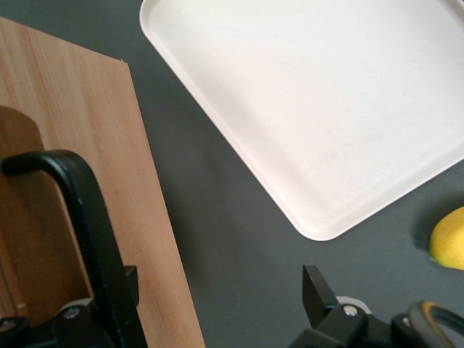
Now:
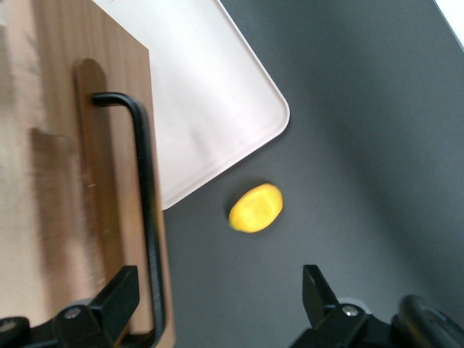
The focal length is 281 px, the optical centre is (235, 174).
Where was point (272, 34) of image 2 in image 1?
out of view
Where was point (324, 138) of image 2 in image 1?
out of view
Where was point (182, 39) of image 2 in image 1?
[345, 10]
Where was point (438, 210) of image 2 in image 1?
out of view
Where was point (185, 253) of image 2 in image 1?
[354, 290]
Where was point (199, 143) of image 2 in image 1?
[375, 149]
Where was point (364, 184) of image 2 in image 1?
out of view
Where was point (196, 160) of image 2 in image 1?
[369, 173]
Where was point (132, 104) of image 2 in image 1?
moved
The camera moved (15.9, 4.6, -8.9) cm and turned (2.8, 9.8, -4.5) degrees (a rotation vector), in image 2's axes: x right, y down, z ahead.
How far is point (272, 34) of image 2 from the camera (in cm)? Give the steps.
In image 1: out of view, so can't triangulate
Depth ≈ 40.1 cm
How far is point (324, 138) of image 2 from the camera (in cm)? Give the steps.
In image 1: out of view, so can't triangulate
Depth ≈ 40.8 cm
